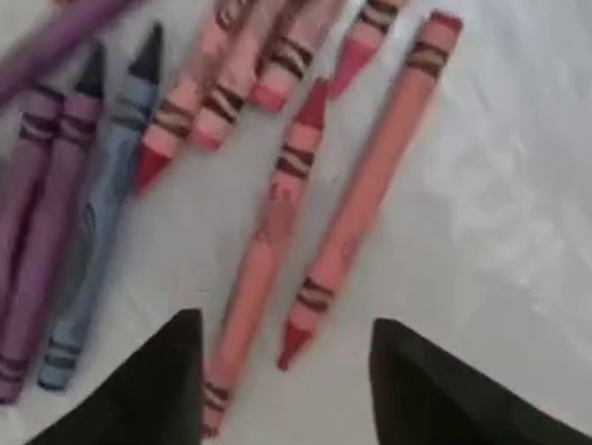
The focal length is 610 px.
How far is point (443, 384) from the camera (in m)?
0.077
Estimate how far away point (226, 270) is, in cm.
14.9
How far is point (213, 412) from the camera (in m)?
0.150
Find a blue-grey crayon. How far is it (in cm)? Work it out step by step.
Position in the image: (129, 114)
Opposite edges: (53, 389), (155, 25)
Span in pixels = sqrt((155 - 53)**2 + (389 - 25)**2) = 378 px
Real span ~ 9.0 cm
Distance from the camera = focal length * real span / span in pixels = 610 * 9.0 / 378 = 14.5 cm
